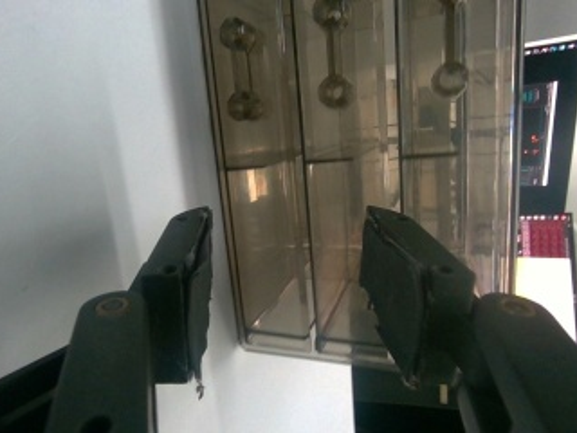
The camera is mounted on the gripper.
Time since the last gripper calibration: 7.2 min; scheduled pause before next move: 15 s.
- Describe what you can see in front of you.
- My two gripper fingers are open in front of a see-through, brownish unit with several compartments and handles. A plain white surface fills the left side. At the right edge there is a lit screen with what looks like a reddish keyboard below it.
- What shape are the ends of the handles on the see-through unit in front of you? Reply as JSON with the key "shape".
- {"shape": "round"}
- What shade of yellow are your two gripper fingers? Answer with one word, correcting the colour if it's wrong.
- Black
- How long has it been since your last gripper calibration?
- 7.2 min
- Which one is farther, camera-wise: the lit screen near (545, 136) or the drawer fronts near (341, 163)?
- the lit screen
